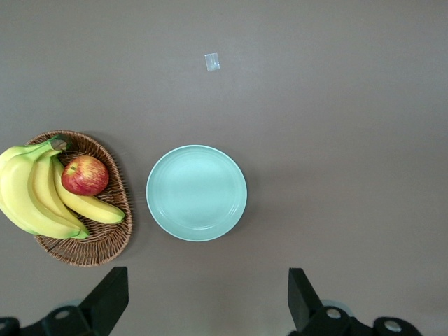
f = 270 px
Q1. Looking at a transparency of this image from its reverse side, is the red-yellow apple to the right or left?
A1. right

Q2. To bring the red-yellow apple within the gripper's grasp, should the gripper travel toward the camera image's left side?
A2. yes

